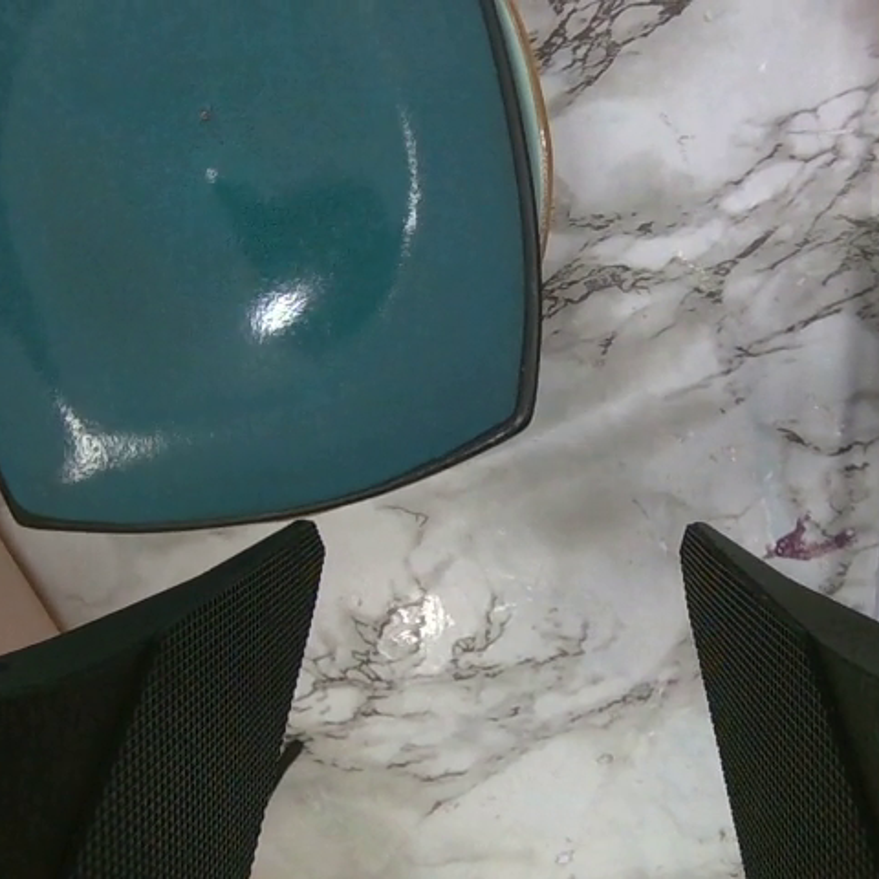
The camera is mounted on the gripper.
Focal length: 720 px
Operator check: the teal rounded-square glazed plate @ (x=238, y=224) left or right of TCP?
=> Left
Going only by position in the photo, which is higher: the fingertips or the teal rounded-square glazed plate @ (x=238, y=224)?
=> The teal rounded-square glazed plate @ (x=238, y=224)
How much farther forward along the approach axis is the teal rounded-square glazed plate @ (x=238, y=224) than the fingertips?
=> 9.3 centimeters
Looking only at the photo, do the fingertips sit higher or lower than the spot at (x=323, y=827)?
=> Higher
